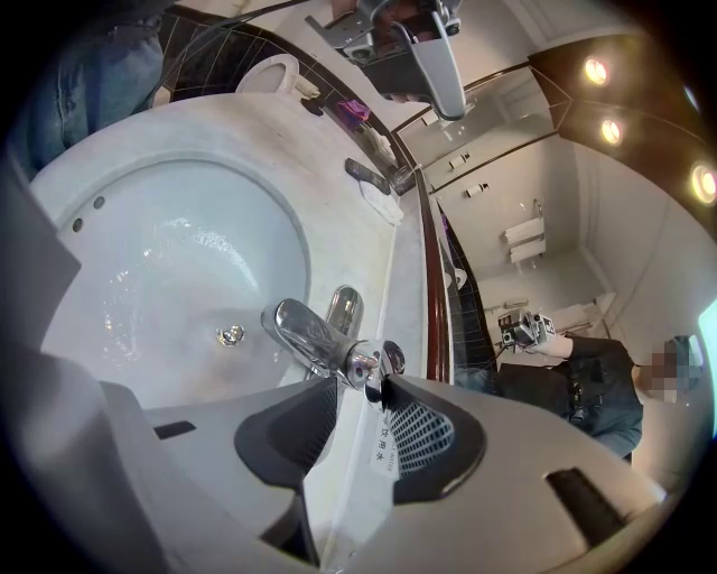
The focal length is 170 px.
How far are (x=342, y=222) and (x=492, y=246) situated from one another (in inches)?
63.30

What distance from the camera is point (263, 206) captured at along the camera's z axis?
0.265 meters

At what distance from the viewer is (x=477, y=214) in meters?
1.165

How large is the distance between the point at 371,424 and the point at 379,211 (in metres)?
0.528

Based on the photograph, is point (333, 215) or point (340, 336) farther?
point (333, 215)

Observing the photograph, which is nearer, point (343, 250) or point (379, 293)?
point (343, 250)

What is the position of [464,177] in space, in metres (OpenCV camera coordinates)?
(0.773, -0.819, 1.007)

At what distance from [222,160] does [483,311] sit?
205.0 cm

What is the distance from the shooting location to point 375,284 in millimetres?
370

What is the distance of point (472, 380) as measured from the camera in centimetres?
62.8

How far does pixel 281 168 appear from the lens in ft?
0.890

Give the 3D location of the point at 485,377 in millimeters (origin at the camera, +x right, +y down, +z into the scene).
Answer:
(555, 396, 596)

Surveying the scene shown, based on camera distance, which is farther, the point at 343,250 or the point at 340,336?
the point at 343,250

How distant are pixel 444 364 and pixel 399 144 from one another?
119.6cm

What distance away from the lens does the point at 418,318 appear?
281 millimetres

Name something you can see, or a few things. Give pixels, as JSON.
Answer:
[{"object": "faucet lever", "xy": [368, 362]}]

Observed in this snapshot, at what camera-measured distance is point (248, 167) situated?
0.725ft

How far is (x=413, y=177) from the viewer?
717 millimetres
